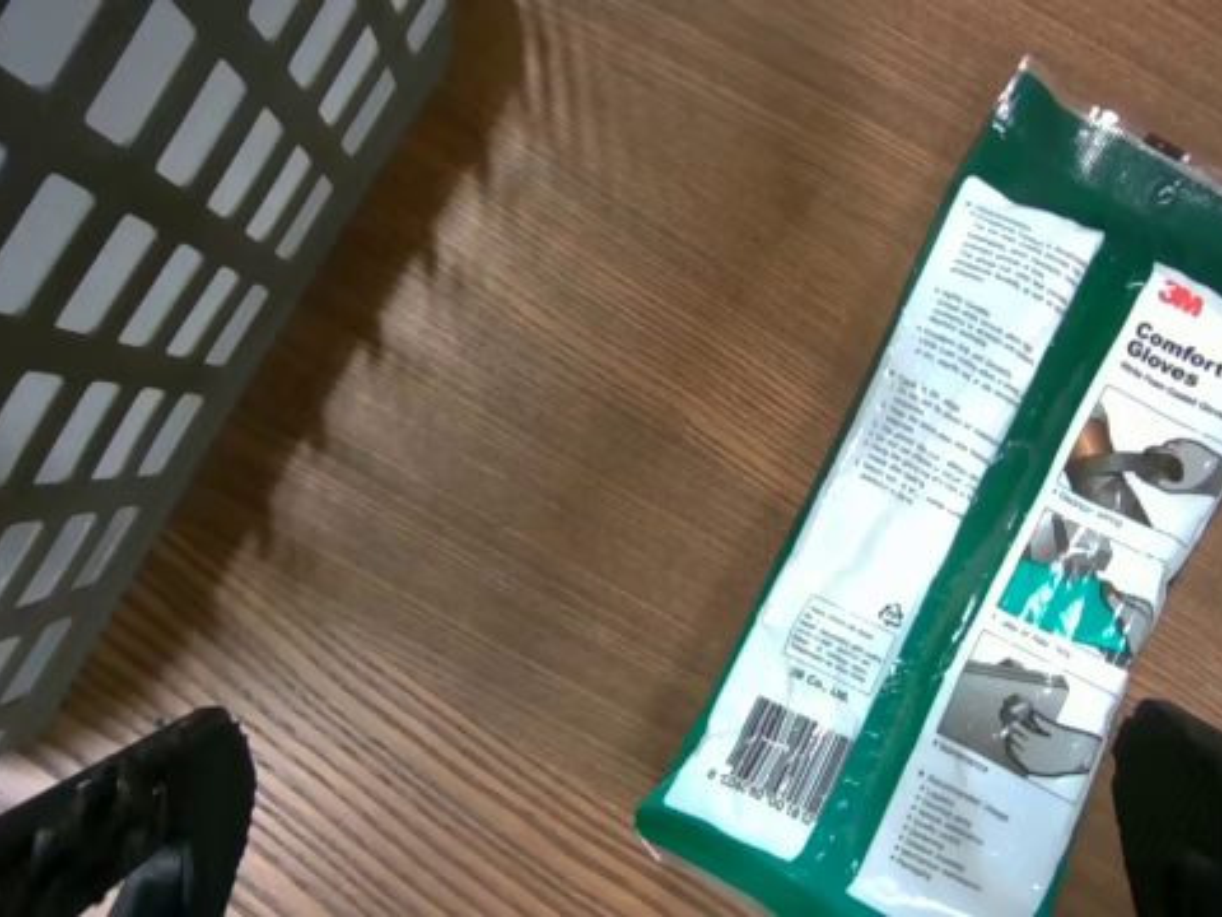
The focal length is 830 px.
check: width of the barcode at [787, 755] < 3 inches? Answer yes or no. Yes
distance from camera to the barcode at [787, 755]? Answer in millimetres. That's 268 millimetres.
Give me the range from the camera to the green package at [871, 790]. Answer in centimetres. It's roughly 27.0 centimetres from the lens.
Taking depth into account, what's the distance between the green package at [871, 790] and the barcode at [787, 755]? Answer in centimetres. I get 3.1 centimetres.
